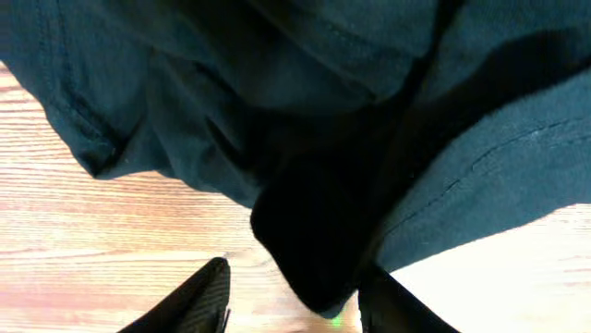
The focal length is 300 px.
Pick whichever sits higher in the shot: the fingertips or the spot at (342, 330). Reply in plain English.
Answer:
In the shot, the fingertips appear higher than the spot at (342, 330).
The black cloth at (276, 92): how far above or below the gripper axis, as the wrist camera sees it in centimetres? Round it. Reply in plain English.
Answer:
In the eye-in-hand camera, the up/down gap between the gripper's aim and the black cloth at (276, 92) is 5 centimetres up.
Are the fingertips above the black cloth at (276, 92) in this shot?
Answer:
No.
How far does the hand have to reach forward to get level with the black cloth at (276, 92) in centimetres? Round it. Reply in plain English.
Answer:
The fingertips would draw even with the black cloth at (276, 92) after a forward move of 4 centimetres.
